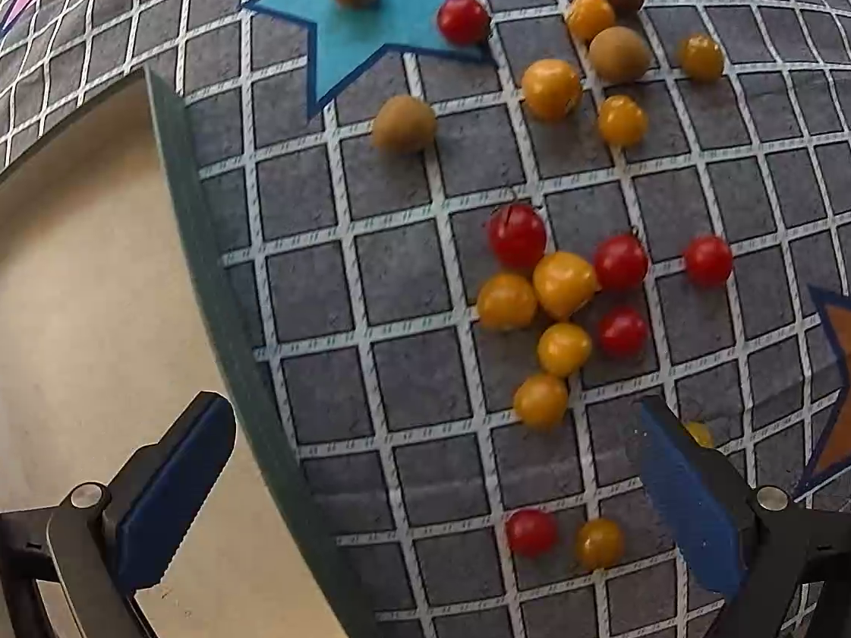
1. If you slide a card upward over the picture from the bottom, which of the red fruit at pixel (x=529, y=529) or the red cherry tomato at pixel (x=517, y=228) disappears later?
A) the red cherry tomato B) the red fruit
A
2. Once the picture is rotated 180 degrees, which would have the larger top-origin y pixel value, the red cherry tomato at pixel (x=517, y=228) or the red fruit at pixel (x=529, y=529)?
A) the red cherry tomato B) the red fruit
A
